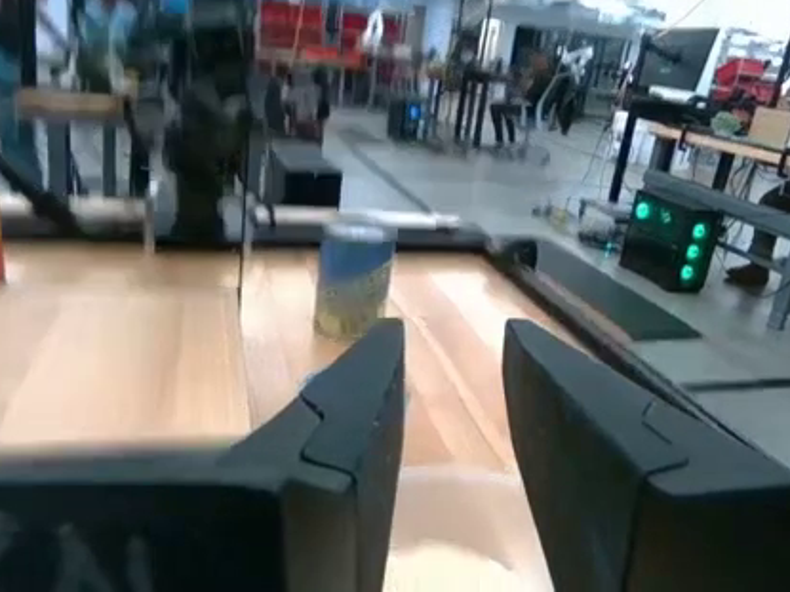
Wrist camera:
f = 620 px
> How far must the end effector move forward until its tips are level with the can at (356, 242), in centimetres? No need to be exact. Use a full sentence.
The forward offset of the can at (356, 242) from the gripper's fingertips along the gripper's pointing direction is 40 centimetres.
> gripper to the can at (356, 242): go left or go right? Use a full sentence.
Horizontally, the can at (356, 242) is offset from the gripper to the left.
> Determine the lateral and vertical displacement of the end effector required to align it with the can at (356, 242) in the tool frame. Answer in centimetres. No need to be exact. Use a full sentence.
Aligning the claw with the can at (356, 242) in the tool frame takes 4 centimetres left and 13 centimetres down.
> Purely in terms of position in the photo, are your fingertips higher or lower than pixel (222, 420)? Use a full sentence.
The fingertips are higher in the photo.
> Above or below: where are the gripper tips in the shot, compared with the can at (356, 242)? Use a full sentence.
The gripper tips appear below the can at (356, 242) in the shot.
